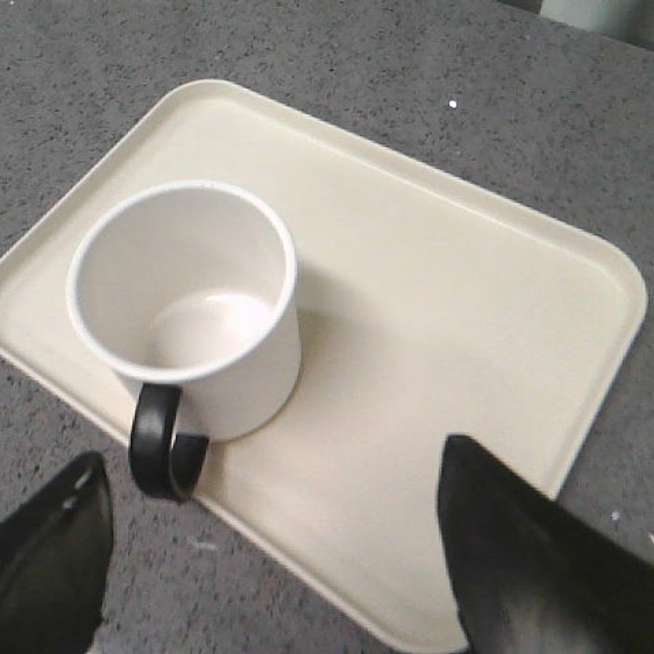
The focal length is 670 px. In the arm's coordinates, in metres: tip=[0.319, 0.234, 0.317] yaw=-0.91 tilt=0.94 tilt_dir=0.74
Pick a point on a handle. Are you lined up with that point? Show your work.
Handle: at (165, 457)
Going straight down, the gripper lands at: (341, 645)
Gap right in the image: about -0.058 m
Gap up in the image: about 0.057 m
Image right, in the arm's axes = (cos(yaw), sin(yaw)) = (cos(-0.91), sin(-0.91)) = (0.614, -0.790)
Image up, in the arm's axes = (-sin(yaw), cos(yaw)) = (0.790, 0.614)
Move = gap right * image right + gap up * image up = -0.058 * (0.614, -0.790) + 0.057 * (0.790, 0.614) = (0.009, 0.081) m
Goal = tip + move = (0.319, 0.234) + (0.009, 0.081) = (0.328, 0.315) m
Distance to move = sqrt(0.009^2 + 0.081^2) = 0.081 m
Lined up (within 0.02 m)? 0.081 >= 0.02, so no
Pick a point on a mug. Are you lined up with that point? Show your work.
Mug: at (183, 278)
Going straight down, the gripper lands at: (341, 645)
Gap right in the image: about -0.066 m
Gap up in the image: about 0.166 m
Image right, in the arm's axes = (cos(yaw), sin(yaw)) = (cos(-0.91), sin(-0.91)) = (0.614, -0.790)
Image up, in the arm's axes = (-sin(yaw), cos(yaw)) = (0.790, 0.614)
Move = gap right * image right + gap up * image up = -0.066 * (0.614, -0.790) + 0.166 * (0.790, 0.614) = (0.091, 0.154) m
Goal = tip + move = (0.319, 0.234) + (0.091, 0.154) = (0.410, 0.388) m
Distance to move = sqrt(0.091^2 + 0.154^2) = 0.179 m
Lined up (within 0.02 m)? 0.179 >= 0.02, so no
